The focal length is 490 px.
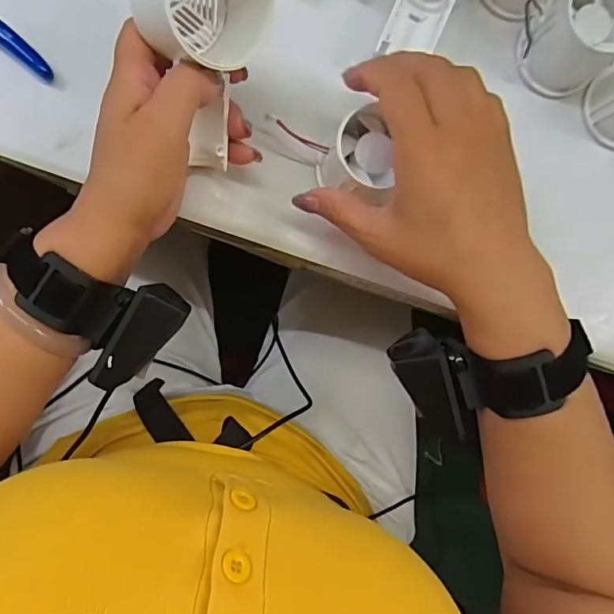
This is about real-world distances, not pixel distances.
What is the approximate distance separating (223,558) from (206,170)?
0.234 meters

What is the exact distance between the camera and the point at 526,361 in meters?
0.259

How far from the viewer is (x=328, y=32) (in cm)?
34.5

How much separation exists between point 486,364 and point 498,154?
11.0cm

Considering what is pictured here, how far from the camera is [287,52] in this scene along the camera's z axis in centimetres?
33.8

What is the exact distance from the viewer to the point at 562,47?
1.078 ft

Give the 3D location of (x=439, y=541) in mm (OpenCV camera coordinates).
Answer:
(123, 222, 459)

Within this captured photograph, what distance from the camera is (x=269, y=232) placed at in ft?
1.079

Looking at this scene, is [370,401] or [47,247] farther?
[370,401]

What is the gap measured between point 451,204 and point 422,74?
3.01 inches

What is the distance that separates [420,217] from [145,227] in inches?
5.74

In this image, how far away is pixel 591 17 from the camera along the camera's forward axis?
0.332 metres

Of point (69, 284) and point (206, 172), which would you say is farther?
point (206, 172)

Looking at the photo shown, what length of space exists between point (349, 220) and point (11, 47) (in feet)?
0.772

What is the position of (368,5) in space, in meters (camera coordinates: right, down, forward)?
(0.040, -0.205, 0.350)

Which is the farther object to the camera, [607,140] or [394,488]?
[394,488]

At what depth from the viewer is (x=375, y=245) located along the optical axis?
0.905 ft

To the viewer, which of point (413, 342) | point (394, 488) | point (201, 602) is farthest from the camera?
point (394, 488)

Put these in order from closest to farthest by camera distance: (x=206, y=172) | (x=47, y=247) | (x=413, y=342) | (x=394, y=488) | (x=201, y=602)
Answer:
(x=201, y=602) < (x=47, y=247) < (x=413, y=342) < (x=206, y=172) < (x=394, y=488)

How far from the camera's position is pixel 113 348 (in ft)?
0.915

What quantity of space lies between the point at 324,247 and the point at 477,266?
11.4cm

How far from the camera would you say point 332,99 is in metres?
0.343

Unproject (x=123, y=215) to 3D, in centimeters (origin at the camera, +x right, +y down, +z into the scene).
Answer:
(-9.6, -4.7, 24.9)
